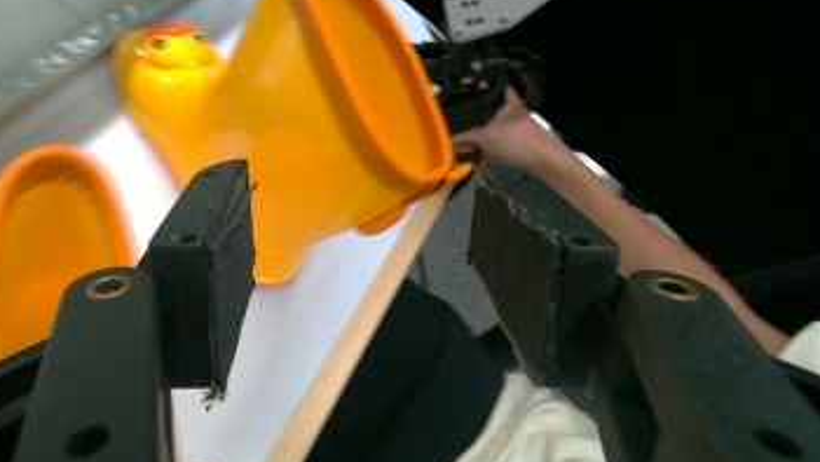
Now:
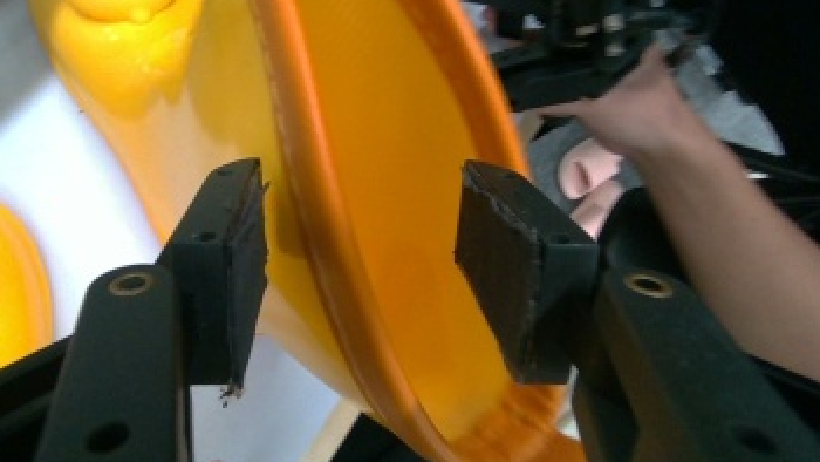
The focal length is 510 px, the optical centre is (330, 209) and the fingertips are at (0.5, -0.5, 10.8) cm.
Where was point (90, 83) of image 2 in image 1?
[152, 111]
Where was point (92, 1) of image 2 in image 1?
[163, 55]
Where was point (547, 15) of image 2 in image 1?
[444, 74]
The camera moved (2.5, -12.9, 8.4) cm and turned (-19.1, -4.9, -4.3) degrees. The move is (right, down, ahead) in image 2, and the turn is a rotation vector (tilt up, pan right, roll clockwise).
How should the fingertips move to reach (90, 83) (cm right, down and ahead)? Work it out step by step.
Match in image 1: (152, 111)
Lens distortion: small
With the camera's turn undone = (152, 111) rotated by (19.1, 4.9, 4.3) degrees = (195, -93)
Disparity in y = -93 − 83 = -176 px
Pixels from centre = -93 − 209 = -302 px
Depth = (focal length × move down − pixels from centre × move ahead) / disparity = (510 × (-12.9) − (-302) × 8.4) / (-176) = (-6579 − (-2536.8)) / (-176) = -4042.2 / (-176) = 23.0 cm
Right of the camera = (x − centre x) × depth / focal length = (90 − 330) × 23.0 / 510 = -10.8 cm
Down from the camera = (y − centre y) × depth / focal length = (83 − 209) × 23.0 / 510 = -5.7 cm
From the fingertips = (right, down, depth) − fingertips = (-10.8, -5.7, 23.0) − (0.5, -0.5, 10.8) = (-11.3, -5.2, 12.2) cm
Between the fingers? no
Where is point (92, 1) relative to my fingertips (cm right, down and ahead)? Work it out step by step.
Match in image 1: (163, 55)
Lens distortion: small
With the camera's turn undone = (163, 55) rotated by (19.1, 4.9, 4.3) degrees = (205, -166)
Disparity in y = -166 − 1 = -167 px
Pixels from centre = -166 − 209 = -375 px
Depth = (focal length × move down − pixels from centre × move ahead) / disparity = (510 × (-12.9) − (-375) × 8.4) / (-167) = (-6579 − (-3150)) / (-167) = -3429 / (-167) = 20.5 cm
Right of the camera = (x − centre x) × depth / focal length = (92 − 330) × 20.5 / 510 = -9.6 cm
Down from the camera = (y − centre y) × depth / focal length = (1 − 209) × 20.5 / 510 = -8.4 cm
From the fingertips = (right, down, depth) − fingertips = (-9.6, -8.4, 20.5) − (0.5, -0.5, 10.8) = (-10.1, -7.9, 9.7) cm
Between the fingers? no
